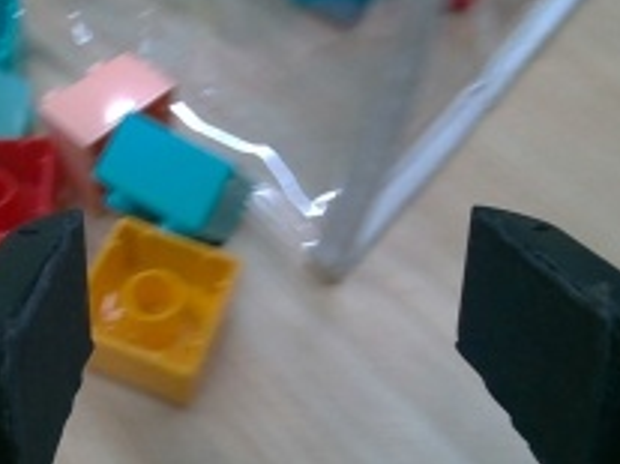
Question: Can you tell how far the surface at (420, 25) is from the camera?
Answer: 12 centimetres

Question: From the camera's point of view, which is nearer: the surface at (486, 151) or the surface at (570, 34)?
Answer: The surface at (486, 151)

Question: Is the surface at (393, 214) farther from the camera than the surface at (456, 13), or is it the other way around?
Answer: The surface at (456, 13)

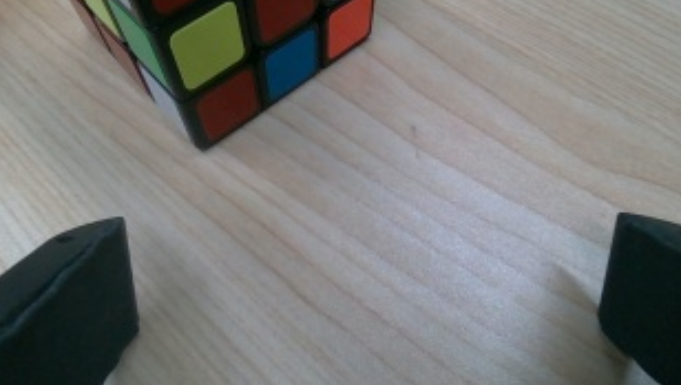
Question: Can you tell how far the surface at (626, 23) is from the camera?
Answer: 14 centimetres

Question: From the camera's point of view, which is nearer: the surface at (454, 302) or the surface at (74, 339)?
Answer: The surface at (74, 339)

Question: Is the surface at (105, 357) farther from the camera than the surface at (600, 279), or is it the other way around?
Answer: The surface at (600, 279)

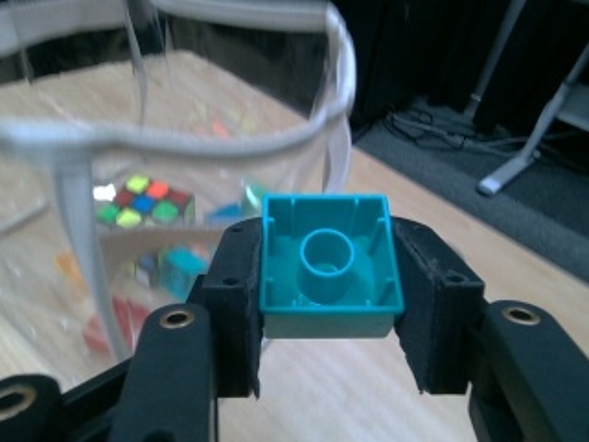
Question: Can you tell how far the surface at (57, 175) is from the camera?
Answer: 10 centimetres

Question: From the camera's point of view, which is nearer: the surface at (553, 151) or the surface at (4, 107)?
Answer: The surface at (4, 107)

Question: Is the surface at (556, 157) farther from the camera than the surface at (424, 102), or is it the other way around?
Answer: The surface at (424, 102)

